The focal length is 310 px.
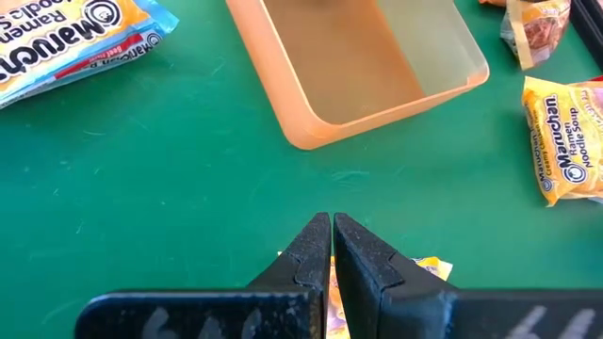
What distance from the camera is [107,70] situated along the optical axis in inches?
8.74

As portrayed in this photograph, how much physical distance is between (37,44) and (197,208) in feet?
0.459

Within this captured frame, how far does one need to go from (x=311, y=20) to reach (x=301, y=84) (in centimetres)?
7.4

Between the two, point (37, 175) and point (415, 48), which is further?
point (415, 48)

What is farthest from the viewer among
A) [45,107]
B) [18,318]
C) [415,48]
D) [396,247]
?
[415,48]

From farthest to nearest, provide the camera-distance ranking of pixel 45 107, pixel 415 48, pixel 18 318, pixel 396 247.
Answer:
pixel 415 48 → pixel 396 247 → pixel 45 107 → pixel 18 318

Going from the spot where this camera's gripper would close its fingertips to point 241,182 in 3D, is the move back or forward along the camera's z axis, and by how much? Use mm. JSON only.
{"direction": "forward", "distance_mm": 122}

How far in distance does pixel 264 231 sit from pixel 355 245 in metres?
0.155

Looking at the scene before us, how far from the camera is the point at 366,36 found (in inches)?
12.45

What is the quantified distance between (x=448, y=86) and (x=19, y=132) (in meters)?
0.341

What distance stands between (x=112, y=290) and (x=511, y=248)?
0.345 metres

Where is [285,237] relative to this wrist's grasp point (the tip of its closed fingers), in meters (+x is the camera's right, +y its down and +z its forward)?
(-0.024, 0.030, 0.120)

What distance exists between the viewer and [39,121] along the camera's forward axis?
19.8 centimetres

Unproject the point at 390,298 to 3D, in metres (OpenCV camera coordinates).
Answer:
(0.016, 0.023, 0.055)

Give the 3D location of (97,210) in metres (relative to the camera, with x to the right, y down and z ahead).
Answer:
(-0.133, 0.024, 0.195)

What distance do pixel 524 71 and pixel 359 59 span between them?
25.5cm

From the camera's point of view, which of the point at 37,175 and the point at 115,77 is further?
the point at 115,77

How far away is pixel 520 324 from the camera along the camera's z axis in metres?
0.037

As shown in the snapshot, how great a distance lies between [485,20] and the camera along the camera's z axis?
403 mm

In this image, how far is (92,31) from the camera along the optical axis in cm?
19.9

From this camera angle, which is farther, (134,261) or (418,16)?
(418,16)

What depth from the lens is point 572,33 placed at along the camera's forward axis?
0.470 m

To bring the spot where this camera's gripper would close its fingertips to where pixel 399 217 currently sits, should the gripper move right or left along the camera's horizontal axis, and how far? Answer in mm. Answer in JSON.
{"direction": "right", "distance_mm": 73}

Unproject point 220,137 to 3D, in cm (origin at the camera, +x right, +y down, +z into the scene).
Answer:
(-6.5, -2.8, 23.6)

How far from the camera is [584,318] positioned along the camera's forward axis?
1.43 inches

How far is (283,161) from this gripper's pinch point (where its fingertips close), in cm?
14.3

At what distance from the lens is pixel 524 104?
0.351m
